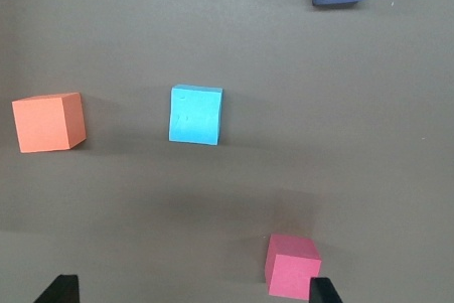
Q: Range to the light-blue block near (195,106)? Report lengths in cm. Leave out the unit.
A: 44.7
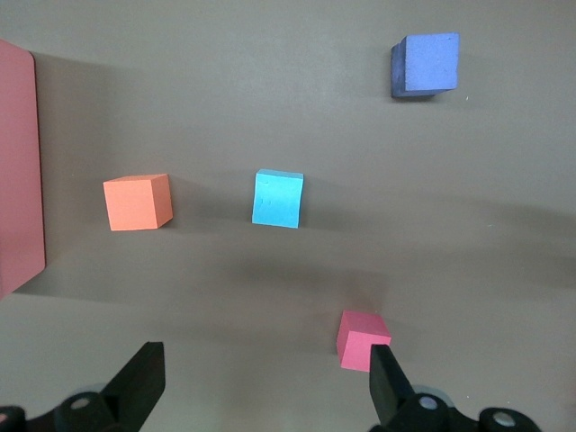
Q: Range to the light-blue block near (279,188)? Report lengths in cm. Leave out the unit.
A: 42.1
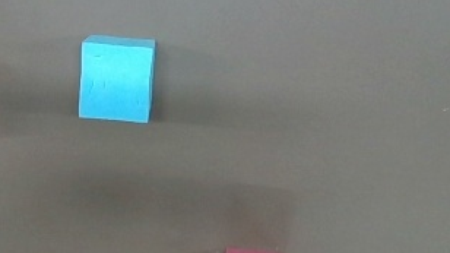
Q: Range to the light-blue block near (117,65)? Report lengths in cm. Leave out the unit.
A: 45.0
